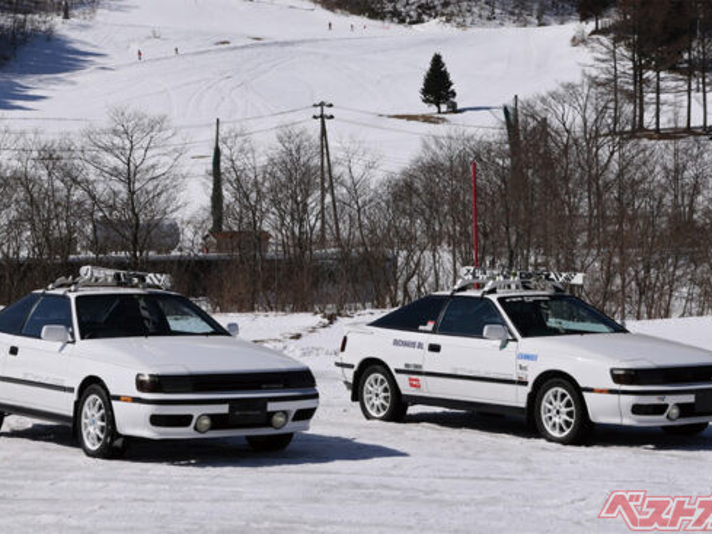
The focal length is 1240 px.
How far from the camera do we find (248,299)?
42.1 meters

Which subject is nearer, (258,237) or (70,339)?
(70,339)

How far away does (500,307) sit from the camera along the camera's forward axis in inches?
502

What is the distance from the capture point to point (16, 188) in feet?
184

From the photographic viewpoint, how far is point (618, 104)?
6585 centimetres

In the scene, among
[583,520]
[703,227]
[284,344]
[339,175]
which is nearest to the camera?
[583,520]

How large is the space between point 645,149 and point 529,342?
4533cm

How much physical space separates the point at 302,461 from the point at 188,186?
206 feet

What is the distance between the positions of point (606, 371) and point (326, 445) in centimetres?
268

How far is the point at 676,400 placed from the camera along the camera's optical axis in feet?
36.6

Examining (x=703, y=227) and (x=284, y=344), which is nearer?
(x=284, y=344)

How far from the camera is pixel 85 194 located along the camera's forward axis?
5811 centimetres

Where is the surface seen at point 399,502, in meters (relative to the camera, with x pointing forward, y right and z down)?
(8.52, 0.30, 1.63)

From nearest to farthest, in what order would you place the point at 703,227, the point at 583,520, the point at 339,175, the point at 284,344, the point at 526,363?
the point at 583,520, the point at 526,363, the point at 284,344, the point at 703,227, the point at 339,175

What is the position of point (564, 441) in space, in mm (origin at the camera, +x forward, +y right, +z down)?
(11515, 1936, 1625)

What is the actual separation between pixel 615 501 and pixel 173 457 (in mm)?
4087

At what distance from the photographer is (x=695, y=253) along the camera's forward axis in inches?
1901

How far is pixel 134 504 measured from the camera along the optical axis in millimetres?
8437

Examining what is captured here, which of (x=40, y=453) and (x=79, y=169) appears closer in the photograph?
(x=40, y=453)

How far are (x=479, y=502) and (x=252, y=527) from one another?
5.71 feet

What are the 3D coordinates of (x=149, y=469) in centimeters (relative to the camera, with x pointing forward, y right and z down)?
(1006, -169, 165)

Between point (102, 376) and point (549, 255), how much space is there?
37560mm

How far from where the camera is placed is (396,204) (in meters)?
52.8
